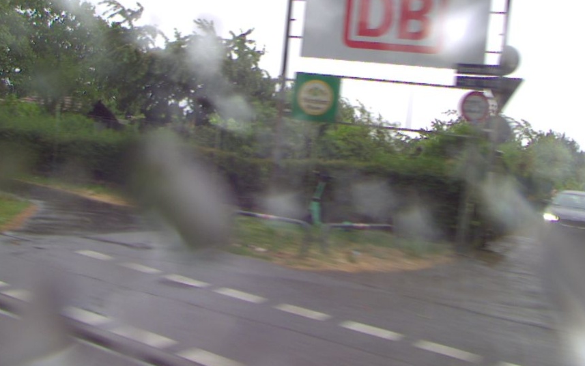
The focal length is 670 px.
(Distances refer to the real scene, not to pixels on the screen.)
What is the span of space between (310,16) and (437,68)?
10.6ft

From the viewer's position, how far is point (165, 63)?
1108 inches

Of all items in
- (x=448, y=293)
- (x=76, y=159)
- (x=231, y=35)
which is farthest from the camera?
(x=231, y=35)

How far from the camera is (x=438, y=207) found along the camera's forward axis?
1318 cm

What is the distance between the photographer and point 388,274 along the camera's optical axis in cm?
849

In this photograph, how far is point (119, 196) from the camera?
46.8 feet

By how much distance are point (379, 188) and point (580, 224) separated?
307 inches

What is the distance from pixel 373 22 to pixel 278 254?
692cm

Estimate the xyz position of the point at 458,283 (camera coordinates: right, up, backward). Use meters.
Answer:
(2.07, -1.21, -8.71)

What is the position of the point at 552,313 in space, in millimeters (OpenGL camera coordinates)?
(2705, -1311, -7333)

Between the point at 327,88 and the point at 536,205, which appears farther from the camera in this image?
the point at 536,205

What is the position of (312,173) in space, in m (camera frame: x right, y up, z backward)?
(0.40, 0.19, -14.38)

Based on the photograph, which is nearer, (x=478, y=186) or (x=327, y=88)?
(x=478, y=186)

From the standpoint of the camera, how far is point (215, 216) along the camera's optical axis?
40.8 feet

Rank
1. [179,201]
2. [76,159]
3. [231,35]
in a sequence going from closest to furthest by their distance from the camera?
[179,201] < [76,159] < [231,35]

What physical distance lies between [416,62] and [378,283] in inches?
295

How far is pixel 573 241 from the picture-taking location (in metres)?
19.8

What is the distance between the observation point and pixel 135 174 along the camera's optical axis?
16.2 meters

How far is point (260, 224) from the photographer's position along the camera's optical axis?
12.1m

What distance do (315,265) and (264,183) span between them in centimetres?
664

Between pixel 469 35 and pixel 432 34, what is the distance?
727 millimetres

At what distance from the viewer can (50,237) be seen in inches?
317

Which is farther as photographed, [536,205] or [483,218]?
[536,205]
